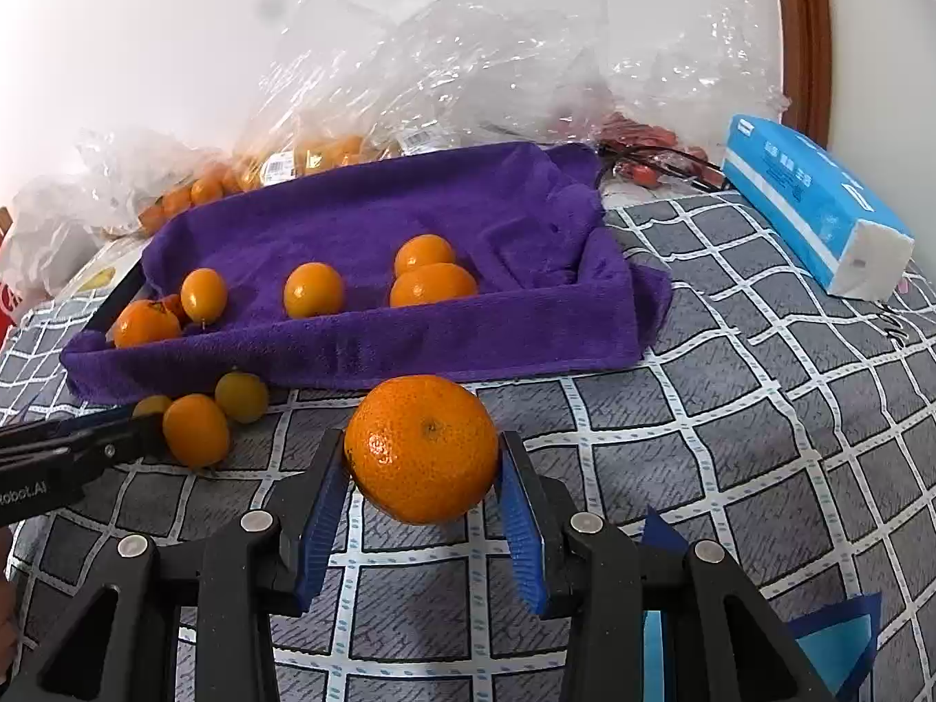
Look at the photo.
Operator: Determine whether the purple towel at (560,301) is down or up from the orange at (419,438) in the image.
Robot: up
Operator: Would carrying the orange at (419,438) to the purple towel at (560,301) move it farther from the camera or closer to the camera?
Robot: farther
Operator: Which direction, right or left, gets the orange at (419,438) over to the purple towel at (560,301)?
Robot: right
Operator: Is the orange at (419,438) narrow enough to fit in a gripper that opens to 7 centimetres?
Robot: Yes.
